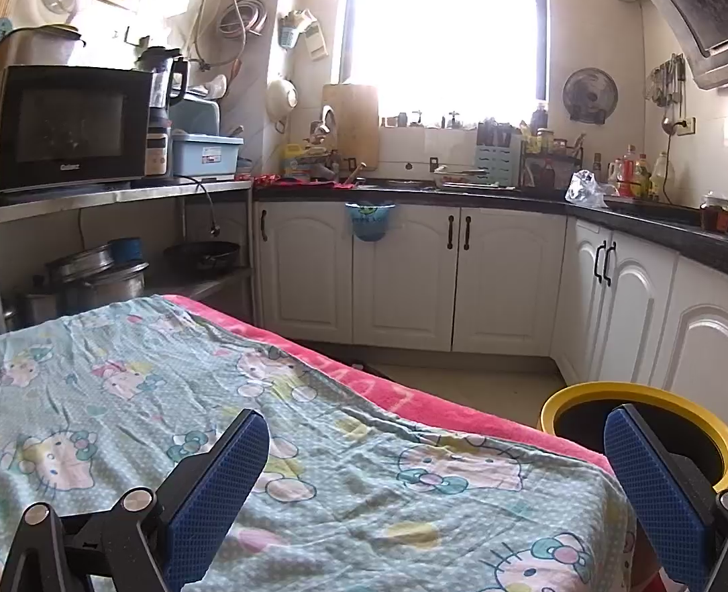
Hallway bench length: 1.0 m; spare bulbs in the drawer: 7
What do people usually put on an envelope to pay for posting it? A postage stamp
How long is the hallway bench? The hallway bench is 1.0 m long.
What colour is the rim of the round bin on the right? The rim of the bin is yellow.
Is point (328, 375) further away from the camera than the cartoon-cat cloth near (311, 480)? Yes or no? Yes.
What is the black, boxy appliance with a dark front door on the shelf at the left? A microwave oven
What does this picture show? It shows a home kitchen with white cupboards under a dark counter, a bright window, and a cartoon-print cloth spread out in front of a gripper.
